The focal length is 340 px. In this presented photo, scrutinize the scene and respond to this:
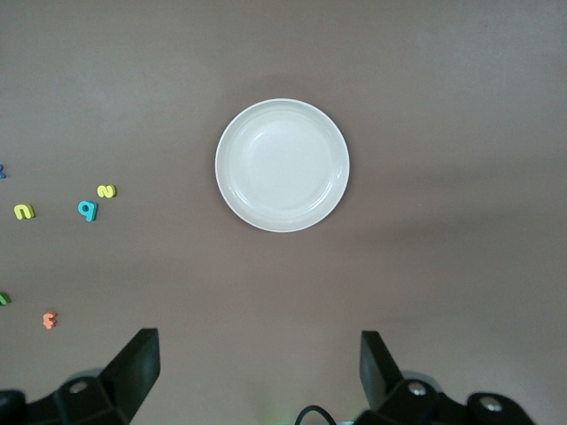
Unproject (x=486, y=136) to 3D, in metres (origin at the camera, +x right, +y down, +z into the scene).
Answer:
(0.304, -0.117, 0.514)

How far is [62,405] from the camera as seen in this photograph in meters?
0.098

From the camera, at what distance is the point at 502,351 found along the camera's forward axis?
23.92 inches

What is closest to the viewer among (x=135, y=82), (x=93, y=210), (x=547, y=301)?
(x=135, y=82)

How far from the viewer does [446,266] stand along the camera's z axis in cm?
57.0

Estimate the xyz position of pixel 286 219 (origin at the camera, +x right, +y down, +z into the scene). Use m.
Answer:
(0.001, 0.008, 0.543)

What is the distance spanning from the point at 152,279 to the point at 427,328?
486 mm

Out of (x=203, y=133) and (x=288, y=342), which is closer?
(x=203, y=133)

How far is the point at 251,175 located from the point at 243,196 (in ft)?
0.113

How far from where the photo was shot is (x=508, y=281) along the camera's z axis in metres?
0.574

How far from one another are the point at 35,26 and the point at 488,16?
637 mm

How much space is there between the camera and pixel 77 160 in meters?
0.533

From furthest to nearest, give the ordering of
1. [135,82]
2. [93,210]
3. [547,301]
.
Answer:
[547,301]
[93,210]
[135,82]

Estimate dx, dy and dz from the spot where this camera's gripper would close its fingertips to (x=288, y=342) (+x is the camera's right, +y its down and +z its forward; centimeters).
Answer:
(1.6, 17.0, 44.8)

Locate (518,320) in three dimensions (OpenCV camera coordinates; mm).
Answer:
(406, 185, 591)

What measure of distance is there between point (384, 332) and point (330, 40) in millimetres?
484

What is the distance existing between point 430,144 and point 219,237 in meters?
0.361

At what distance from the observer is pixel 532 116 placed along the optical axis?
1.659 ft

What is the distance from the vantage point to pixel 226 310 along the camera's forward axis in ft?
1.961

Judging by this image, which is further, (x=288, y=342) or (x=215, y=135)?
(x=288, y=342)

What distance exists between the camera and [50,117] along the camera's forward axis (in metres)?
0.516

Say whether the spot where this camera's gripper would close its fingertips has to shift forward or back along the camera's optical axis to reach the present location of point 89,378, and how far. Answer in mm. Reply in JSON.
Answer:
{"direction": "back", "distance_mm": 49}

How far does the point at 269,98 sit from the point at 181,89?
0.131 metres

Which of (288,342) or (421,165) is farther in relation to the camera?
(288,342)

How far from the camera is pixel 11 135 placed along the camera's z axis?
524 millimetres

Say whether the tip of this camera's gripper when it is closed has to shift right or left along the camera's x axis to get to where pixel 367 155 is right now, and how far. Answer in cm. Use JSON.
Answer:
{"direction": "right", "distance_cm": 13.6}

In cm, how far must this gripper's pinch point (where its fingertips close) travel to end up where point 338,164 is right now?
38.5
